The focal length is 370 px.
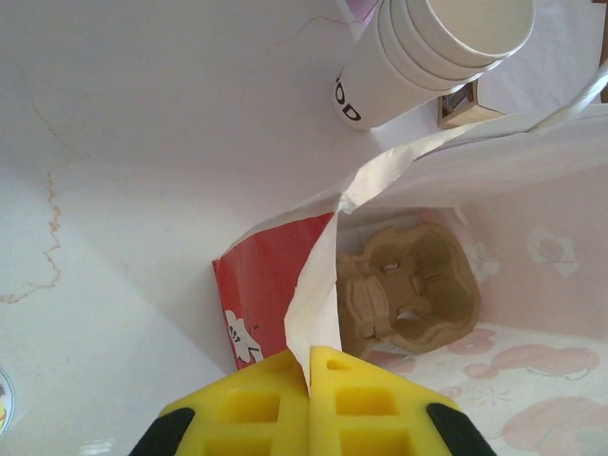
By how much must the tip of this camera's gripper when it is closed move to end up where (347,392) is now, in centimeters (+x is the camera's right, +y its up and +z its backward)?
(0.7, 0.3, 2.2)

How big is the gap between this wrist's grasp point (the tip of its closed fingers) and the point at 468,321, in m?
0.226

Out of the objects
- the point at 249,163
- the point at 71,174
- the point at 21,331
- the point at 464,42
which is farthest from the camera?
the point at 249,163

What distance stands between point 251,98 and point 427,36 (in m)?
0.166

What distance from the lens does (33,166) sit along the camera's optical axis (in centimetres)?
27.3

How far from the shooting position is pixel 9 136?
27.0 centimetres

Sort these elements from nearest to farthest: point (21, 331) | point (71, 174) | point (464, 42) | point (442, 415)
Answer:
point (442, 415) → point (464, 42) → point (21, 331) → point (71, 174)

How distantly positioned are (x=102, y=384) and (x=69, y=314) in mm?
56

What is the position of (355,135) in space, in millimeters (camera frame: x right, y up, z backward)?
(50, 89, -363)

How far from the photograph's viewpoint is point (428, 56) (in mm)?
230

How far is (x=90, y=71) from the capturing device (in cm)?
29.3

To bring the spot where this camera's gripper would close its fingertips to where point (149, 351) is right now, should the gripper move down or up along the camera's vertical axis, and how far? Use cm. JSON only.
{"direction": "down", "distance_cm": 5.9}

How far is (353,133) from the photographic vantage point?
362mm

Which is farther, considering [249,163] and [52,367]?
[249,163]

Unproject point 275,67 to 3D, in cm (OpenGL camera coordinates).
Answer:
(-2.6, 14.8, -34.5)

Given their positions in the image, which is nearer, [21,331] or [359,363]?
[359,363]

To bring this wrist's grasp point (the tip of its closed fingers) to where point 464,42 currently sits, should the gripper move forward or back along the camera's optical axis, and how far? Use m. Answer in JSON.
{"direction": "forward", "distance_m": 0.119}

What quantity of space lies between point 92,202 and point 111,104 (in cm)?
8.1

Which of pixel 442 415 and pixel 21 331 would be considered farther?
pixel 21 331

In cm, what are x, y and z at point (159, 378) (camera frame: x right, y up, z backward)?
(-11.1, -11.5, -28.2)

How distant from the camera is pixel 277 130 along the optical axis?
0.338 m

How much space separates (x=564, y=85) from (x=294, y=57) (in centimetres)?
31.8

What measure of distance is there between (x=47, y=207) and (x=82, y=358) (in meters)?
0.113

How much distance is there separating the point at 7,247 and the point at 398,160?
29.3 centimetres

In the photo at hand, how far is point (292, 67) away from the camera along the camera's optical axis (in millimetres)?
350

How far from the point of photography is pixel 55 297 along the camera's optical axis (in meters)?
0.267

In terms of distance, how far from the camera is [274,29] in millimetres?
349
